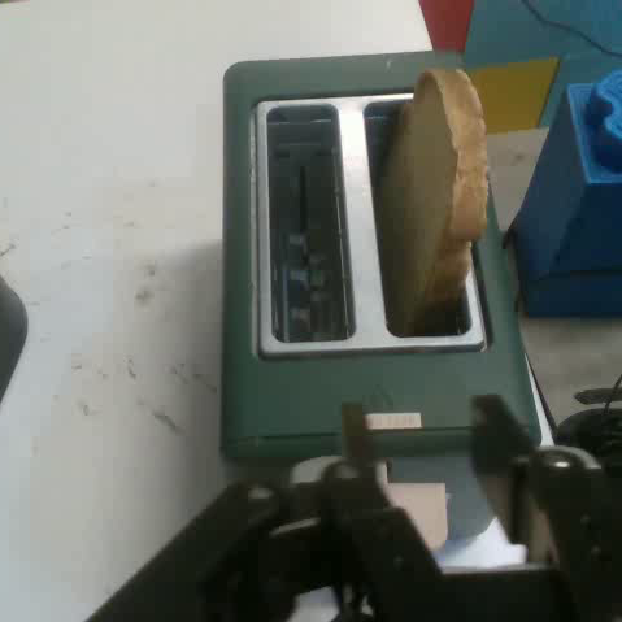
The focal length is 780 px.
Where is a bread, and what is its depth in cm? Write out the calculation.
Position in the image: (435, 196)
Edges: (429, 309), (439, 67)
Span in the image = sqrt((439 - 429)^2 + (309 - 67)^2) = 242 px
Actual span: about 10.3 cm
Distance from the camera = focal length * actual span / span in the image = 780 * 10.3 / 242 = 33.2 cm
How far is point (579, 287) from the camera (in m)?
1.101
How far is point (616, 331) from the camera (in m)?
1.187
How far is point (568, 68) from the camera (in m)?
1.198
